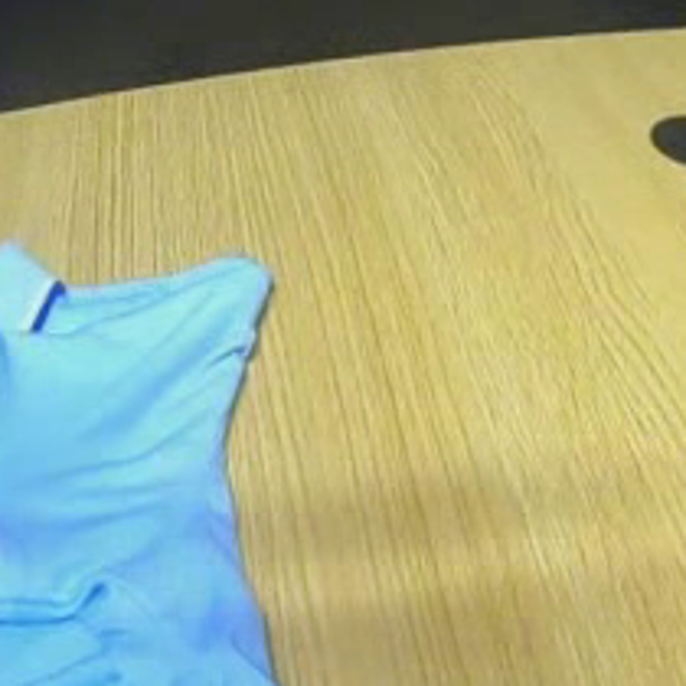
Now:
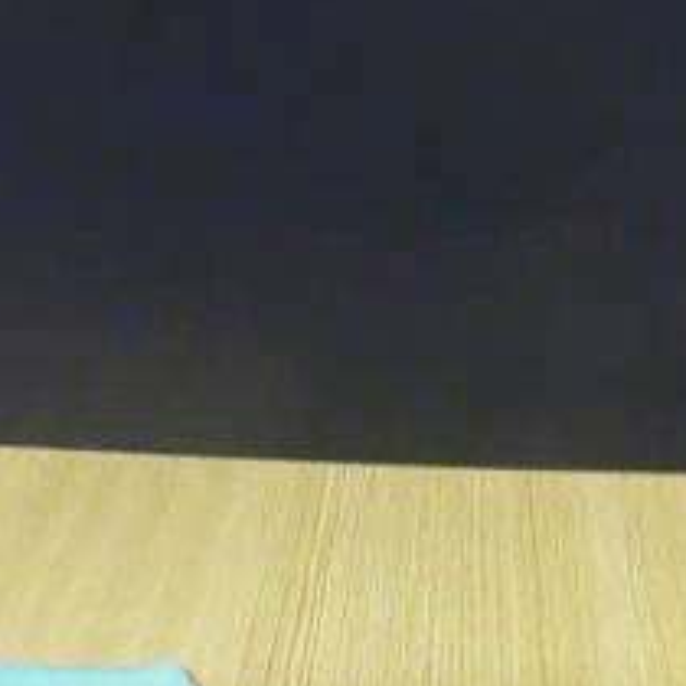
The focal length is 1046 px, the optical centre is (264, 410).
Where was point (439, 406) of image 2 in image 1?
[198, 25]
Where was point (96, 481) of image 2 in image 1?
out of view
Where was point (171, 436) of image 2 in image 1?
out of view
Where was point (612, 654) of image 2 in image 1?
[396, 178]
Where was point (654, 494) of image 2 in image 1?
[405, 75]
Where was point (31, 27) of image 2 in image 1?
out of view
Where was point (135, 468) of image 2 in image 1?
out of view
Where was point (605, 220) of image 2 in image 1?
out of view
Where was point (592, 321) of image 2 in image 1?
out of view
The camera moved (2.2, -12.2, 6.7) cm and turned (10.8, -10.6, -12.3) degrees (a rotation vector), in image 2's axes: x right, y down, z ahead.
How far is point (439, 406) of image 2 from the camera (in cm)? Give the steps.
In image 1: (198, 25)
Lens distortion: too large to triangulate
Estimated depth ≈ 49.0 cm
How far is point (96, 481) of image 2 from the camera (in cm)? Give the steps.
In image 1: out of view, so can't triangulate
Estimated depth ≈ 53.5 cm
